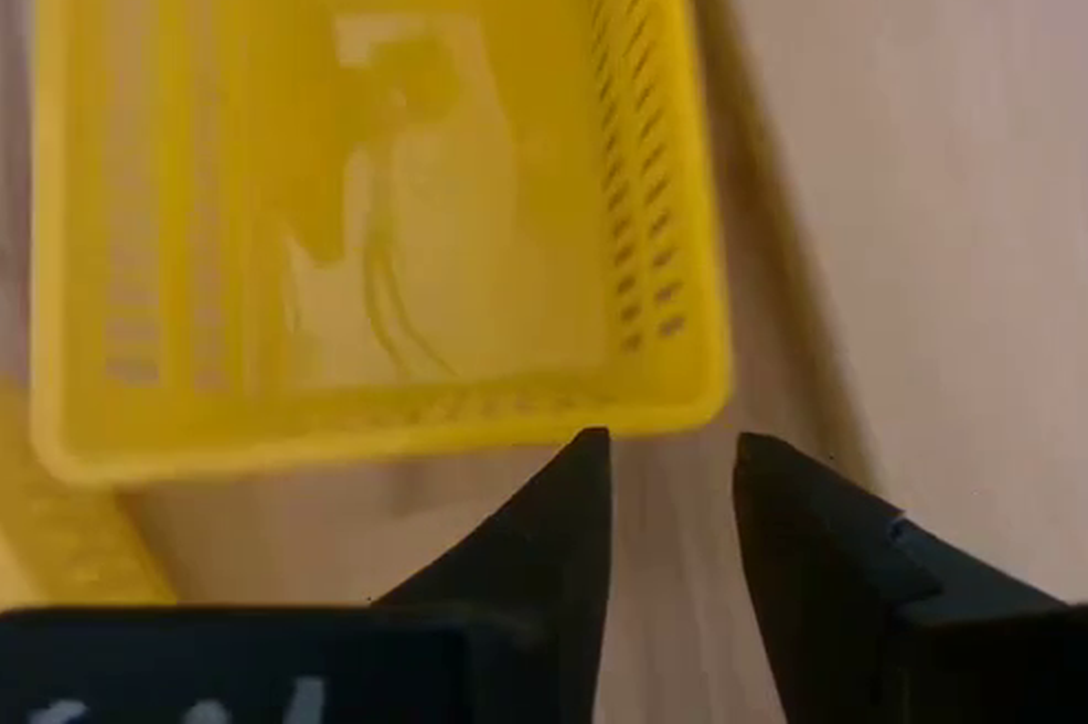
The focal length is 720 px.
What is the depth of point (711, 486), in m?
0.18
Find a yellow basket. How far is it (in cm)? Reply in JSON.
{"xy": [380, 248], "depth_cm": 17.9}
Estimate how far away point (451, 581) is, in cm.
6.1
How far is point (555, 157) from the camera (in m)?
0.19
